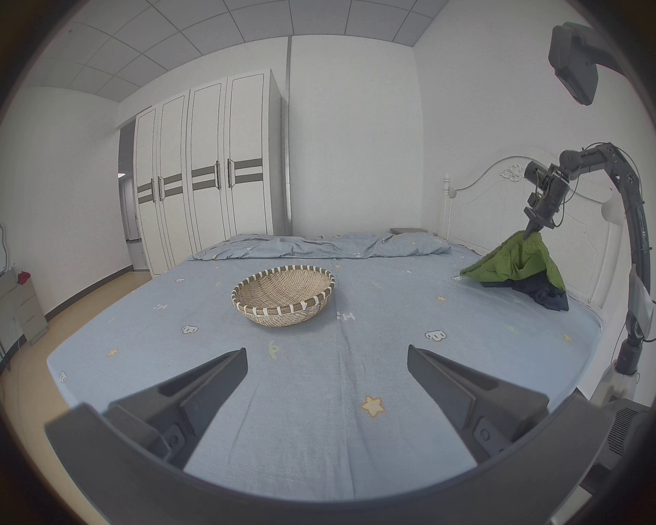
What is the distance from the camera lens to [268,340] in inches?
14.33

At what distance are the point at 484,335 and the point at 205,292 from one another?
0.876 metres

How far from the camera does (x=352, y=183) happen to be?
71.67 inches

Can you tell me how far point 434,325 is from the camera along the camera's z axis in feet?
1.289

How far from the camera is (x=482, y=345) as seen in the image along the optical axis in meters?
0.302

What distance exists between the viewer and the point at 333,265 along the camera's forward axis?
830 mm

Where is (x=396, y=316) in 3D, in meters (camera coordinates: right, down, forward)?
(0.181, 0.142, 0.445)

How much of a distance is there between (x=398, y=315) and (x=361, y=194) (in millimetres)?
1685

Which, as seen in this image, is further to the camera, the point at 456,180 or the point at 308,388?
the point at 456,180

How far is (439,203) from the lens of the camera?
5.067ft

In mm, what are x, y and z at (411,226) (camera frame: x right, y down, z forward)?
(998, -444, 1992)

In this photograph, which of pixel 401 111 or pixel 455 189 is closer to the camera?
pixel 455 189

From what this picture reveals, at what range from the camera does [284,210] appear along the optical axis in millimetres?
1853

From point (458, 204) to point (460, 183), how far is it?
178mm

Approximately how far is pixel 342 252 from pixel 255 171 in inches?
38.99

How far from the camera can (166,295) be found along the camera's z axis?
0.522 m

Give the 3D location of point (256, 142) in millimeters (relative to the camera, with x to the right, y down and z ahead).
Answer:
(-572, -963, 1186)

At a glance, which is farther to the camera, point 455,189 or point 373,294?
point 455,189

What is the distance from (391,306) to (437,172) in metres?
1.705

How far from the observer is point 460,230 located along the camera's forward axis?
4.043 feet

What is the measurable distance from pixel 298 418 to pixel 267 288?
0.415 metres

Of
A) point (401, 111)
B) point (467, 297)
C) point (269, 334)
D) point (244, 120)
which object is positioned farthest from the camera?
point (401, 111)

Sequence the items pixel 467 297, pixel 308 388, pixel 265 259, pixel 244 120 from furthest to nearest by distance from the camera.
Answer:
pixel 244 120 > pixel 265 259 > pixel 467 297 > pixel 308 388
